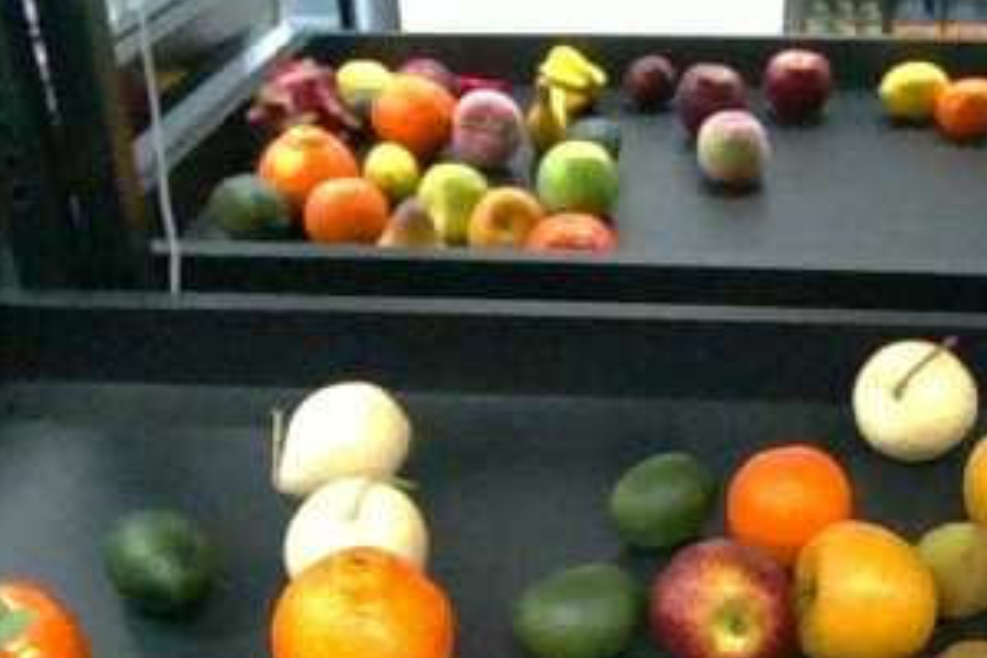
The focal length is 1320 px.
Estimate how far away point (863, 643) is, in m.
0.723
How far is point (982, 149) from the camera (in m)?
1.582
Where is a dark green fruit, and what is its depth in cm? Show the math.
Position in the image: (156, 554)
Edge pixels: (103, 564), (218, 564)
Size in pixels = 218 - 103 = 115 px
Physical size ≈ 6.6 cm
Depth = focal length × physical size / size in pixels = 1320 × 6.6 / 115 = 75.8 cm
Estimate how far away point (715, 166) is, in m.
1.446
